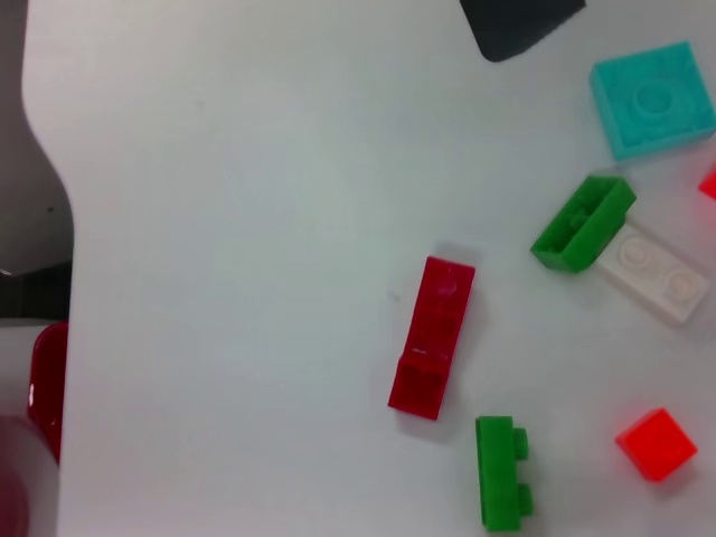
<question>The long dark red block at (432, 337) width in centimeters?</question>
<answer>1.5 cm</answer>
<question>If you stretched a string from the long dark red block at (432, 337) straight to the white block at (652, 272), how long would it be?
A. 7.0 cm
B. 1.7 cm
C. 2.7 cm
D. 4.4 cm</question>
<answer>A</answer>
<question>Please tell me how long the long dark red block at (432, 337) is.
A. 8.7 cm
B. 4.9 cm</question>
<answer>B</answer>
